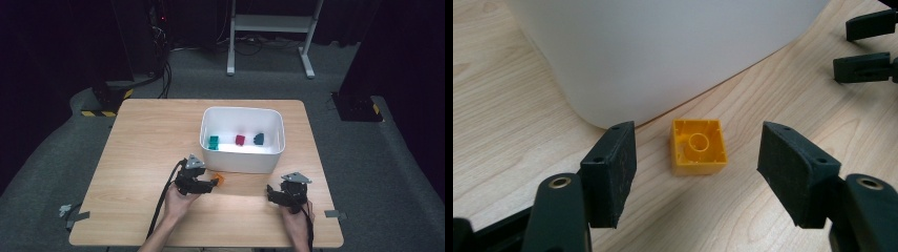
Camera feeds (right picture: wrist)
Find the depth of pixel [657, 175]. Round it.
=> 6in
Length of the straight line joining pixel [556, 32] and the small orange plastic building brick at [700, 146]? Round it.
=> 4in
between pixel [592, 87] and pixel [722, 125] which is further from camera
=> pixel [722, 125]
